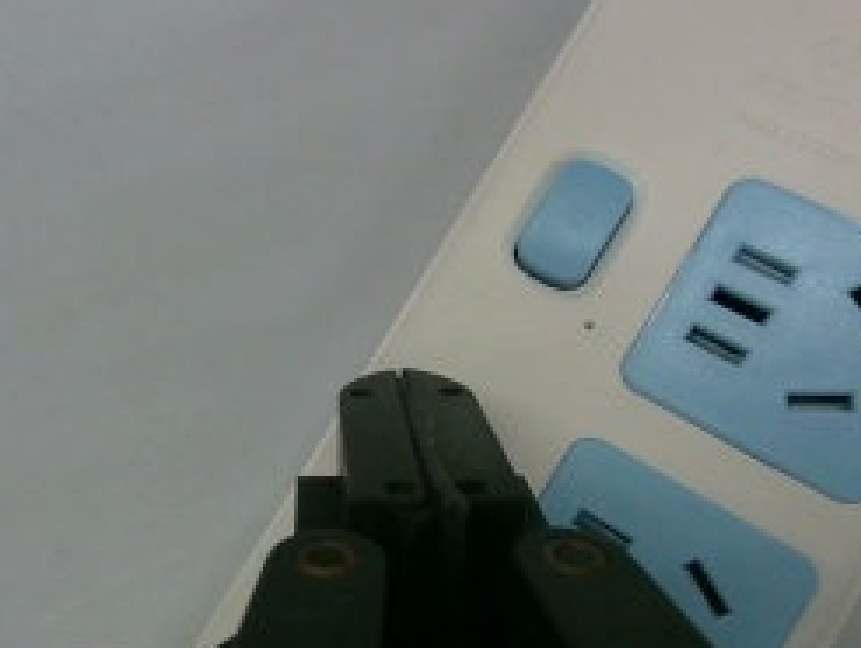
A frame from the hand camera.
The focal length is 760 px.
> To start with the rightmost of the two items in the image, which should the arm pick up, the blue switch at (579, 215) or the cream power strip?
the cream power strip
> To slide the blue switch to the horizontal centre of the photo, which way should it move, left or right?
left
